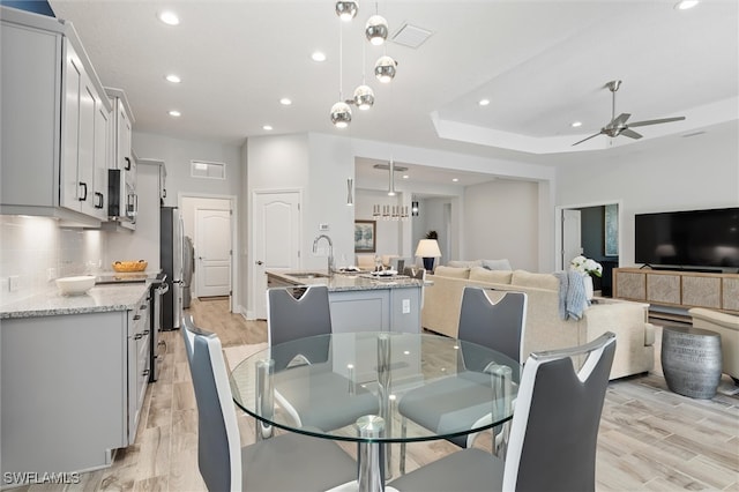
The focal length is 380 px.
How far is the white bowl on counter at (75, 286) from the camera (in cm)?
236.7
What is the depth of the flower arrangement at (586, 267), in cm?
341.2
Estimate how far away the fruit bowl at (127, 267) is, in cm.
386.3
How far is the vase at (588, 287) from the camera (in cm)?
335.0
